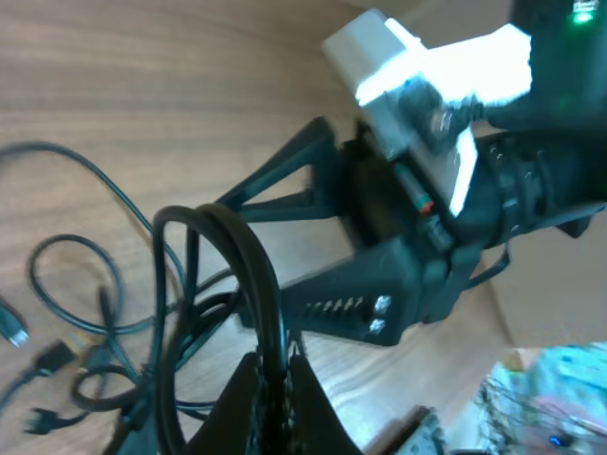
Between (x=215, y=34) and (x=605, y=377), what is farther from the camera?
(x=605, y=377)

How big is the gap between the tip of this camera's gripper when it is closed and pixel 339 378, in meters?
0.480

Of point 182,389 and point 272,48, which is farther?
point 272,48

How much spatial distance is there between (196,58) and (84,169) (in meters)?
0.222

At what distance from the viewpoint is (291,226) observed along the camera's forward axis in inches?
21.77

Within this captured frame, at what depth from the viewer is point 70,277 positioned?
13.76 inches

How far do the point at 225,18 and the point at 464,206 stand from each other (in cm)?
51.1

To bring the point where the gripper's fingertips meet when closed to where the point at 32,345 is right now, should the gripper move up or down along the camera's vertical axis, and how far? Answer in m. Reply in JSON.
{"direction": "down", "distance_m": 0.062}

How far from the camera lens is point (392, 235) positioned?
0.585 feet

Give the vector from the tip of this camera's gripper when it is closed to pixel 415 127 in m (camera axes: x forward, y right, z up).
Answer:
(0.054, 0.047, 0.070)

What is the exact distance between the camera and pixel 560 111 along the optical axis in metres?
0.186

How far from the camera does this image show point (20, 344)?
12.25 inches

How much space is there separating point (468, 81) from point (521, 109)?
0.228ft

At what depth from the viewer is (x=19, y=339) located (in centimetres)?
31.2

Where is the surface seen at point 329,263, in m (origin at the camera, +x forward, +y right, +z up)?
(0.586, 0.036, -0.051)

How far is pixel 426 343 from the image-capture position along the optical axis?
2.299 feet

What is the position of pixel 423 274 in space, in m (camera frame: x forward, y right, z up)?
(0.168, 0.048, -0.019)

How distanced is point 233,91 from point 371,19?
0.426m

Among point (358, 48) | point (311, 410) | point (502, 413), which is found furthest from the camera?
point (502, 413)

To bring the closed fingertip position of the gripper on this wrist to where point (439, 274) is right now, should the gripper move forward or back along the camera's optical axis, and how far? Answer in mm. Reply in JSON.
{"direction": "forward", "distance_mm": 78}

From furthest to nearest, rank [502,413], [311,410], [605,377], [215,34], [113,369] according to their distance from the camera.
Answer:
1. [502,413]
2. [605,377]
3. [215,34]
4. [113,369]
5. [311,410]

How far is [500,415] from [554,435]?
0.348m

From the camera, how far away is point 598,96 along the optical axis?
0.591 feet

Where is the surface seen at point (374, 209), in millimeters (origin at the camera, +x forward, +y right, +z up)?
(189, 32, 8)

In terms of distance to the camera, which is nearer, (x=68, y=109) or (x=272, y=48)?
(x=68, y=109)

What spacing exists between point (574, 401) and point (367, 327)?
265.1 centimetres

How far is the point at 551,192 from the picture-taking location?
0.203 m
